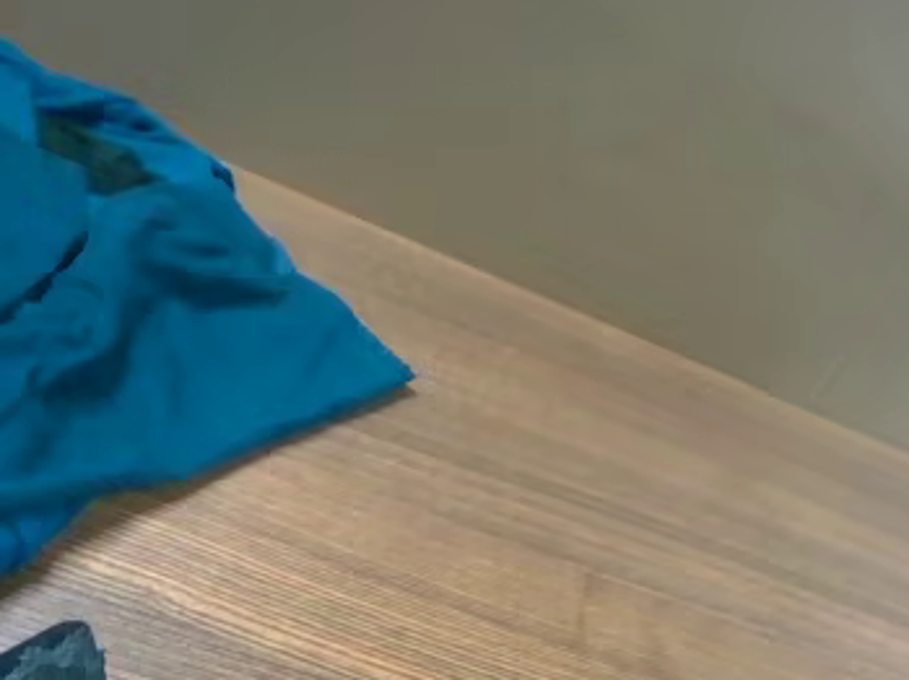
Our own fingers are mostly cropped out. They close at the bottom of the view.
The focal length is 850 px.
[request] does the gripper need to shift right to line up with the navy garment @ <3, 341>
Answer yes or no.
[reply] No
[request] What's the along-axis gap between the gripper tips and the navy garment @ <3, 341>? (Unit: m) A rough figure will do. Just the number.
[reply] 0.20
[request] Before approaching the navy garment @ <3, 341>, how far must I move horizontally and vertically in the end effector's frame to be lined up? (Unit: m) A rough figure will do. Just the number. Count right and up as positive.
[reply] [-0.18, -0.05]
